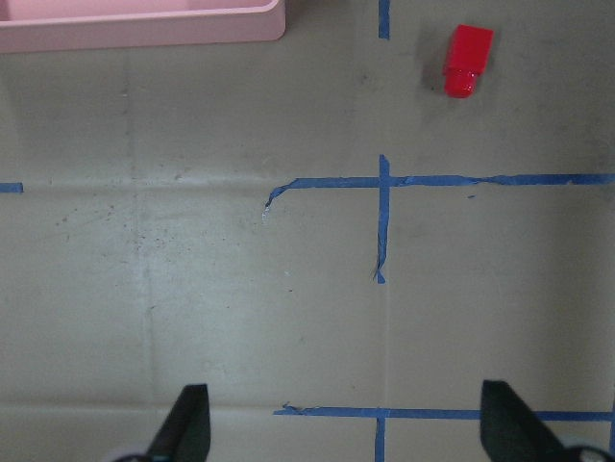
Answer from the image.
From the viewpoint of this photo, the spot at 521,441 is 11.7cm away.
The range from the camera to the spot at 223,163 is 44.7cm.
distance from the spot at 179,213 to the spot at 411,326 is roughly 26.3cm
